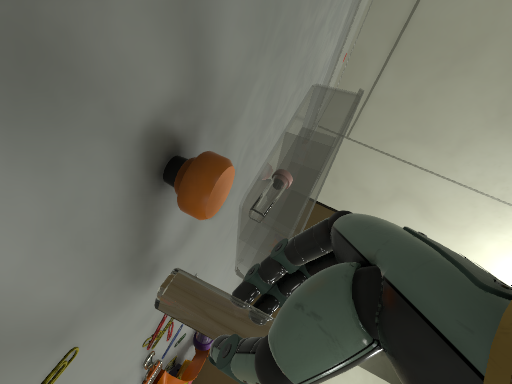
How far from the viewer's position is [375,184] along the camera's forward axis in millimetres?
1822

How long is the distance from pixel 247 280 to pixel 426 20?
1.50 meters

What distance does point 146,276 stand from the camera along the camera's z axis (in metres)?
0.14

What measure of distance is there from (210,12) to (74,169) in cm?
6.6

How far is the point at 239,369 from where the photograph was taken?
0.321ft

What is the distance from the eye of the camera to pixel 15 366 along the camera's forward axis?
7.9 centimetres

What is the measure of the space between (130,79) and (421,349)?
90 millimetres

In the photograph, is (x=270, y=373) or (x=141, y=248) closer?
(x=270, y=373)

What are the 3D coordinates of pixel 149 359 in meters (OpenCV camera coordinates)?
(-0.083, 0.130, 0.212)

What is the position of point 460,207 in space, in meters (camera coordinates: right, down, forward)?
(1.254, 0.095, 1.669)

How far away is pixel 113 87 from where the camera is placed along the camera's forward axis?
68mm

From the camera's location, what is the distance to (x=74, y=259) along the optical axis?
82 millimetres

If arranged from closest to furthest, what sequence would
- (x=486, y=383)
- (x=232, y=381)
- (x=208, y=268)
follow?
(x=486, y=383) → (x=208, y=268) → (x=232, y=381)

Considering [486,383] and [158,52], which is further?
[158,52]

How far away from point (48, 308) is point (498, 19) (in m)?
1.61

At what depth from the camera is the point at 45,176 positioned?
61 mm

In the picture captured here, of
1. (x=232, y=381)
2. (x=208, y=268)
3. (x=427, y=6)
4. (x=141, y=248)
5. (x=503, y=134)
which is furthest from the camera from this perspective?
(x=503, y=134)

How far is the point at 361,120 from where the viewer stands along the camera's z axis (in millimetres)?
1583

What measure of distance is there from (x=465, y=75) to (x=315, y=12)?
1425mm

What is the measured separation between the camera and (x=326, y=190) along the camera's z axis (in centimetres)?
203.8

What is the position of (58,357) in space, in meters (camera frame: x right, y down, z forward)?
(-0.070, 0.059, 0.097)

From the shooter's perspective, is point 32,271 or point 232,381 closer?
point 32,271

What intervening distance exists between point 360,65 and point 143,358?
1558 mm
